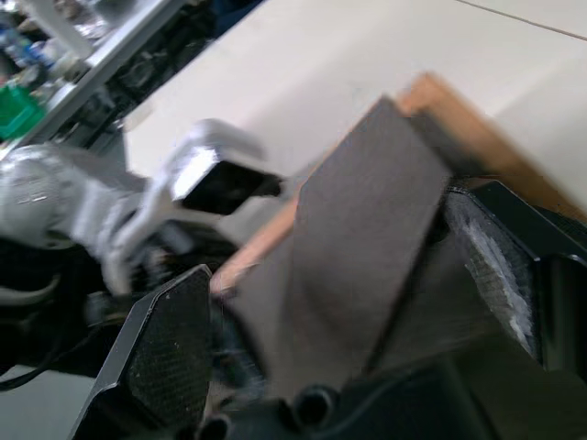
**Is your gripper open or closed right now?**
Open.

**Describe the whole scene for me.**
A flat grey panel sits at an angle in a wooden-edged frame or tray on a pale surface, between two black gripper fingers. A white and black robot arm is blurred on the left. Behind it, at the top left, is a cluttered area with a green object.

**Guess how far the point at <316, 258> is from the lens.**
0.125 m

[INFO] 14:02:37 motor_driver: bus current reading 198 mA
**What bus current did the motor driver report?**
198 mA

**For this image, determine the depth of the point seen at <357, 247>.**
0.116 m

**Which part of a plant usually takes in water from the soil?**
The roots.

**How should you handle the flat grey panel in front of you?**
Grip it gently by an edge.

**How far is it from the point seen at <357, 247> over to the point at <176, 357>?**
0.063 m

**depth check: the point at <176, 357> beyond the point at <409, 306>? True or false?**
false

